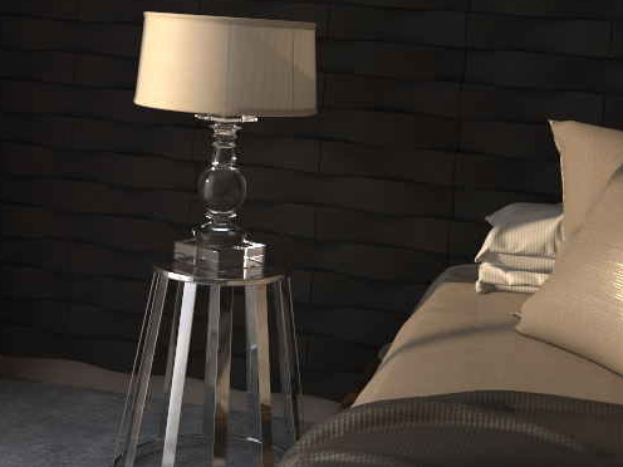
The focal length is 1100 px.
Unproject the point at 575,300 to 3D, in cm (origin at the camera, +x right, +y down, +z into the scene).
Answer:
(51, 13, 212)

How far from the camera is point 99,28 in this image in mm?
3401

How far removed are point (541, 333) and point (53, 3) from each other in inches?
76.9

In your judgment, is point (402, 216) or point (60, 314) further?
point (60, 314)

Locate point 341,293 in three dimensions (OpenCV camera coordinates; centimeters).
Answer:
(9, 18, 332)

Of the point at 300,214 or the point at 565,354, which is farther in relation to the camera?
the point at 300,214

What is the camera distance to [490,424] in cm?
175

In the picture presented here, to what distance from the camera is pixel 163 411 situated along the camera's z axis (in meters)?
3.16

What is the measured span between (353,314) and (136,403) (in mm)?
697

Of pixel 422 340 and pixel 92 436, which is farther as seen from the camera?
pixel 92 436

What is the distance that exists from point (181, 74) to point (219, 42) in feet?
0.39

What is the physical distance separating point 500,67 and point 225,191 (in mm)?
887

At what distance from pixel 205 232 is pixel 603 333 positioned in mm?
1131

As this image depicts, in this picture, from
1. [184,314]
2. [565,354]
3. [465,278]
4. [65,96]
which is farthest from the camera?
[65,96]

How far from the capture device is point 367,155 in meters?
3.25

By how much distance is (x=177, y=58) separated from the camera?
2.60 meters

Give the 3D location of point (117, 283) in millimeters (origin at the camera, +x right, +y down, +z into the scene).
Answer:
(-609, 154, 3493)

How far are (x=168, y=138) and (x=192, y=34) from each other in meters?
0.84

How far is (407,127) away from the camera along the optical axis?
317 centimetres

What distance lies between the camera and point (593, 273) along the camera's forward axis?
83.1 inches

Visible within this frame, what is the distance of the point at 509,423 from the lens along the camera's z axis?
1742 millimetres

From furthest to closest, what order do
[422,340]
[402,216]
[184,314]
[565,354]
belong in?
[402,216] > [184,314] > [422,340] > [565,354]

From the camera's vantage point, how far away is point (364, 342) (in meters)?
3.31
